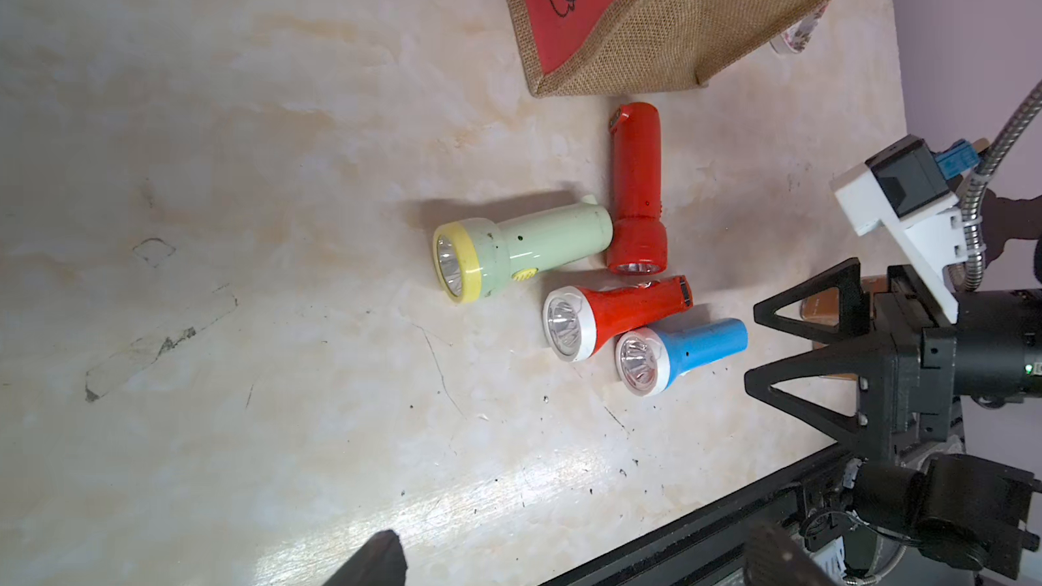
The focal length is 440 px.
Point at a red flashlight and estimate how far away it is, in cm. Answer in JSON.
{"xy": [586, 316], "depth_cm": 27.7}
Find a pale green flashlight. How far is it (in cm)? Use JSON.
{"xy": [490, 254], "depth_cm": 24.7}
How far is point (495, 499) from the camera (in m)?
0.291
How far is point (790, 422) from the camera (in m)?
0.457
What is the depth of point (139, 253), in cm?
20.6
